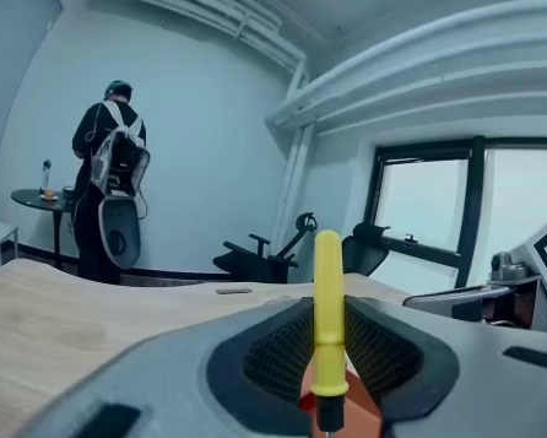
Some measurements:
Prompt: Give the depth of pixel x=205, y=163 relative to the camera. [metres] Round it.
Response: Depth: 1.91 metres.

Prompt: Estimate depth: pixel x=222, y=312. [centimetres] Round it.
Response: Pixel x=222, y=312 sits about 46 centimetres away.

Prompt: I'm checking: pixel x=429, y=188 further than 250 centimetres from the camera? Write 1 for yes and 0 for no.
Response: 0

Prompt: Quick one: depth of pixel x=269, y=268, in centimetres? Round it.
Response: It's 151 centimetres away.

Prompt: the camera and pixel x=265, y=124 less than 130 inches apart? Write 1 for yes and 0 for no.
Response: 1

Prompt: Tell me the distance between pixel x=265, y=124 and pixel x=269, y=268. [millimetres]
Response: Best guess: 1644 millimetres.

